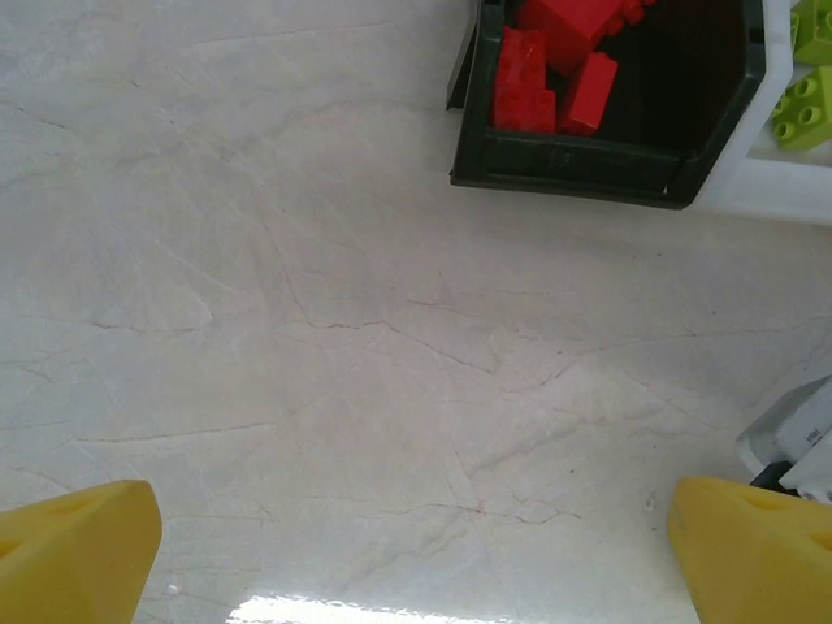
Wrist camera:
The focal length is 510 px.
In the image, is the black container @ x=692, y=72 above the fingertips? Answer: yes
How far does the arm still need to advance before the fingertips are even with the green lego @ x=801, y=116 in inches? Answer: 8.9
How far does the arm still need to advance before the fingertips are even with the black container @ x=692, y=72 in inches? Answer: 7.8
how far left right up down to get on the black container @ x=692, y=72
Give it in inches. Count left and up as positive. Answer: -5.3, 2.8
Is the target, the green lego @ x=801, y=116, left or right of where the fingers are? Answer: right
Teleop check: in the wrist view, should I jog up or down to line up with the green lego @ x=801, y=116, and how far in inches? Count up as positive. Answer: 1.9
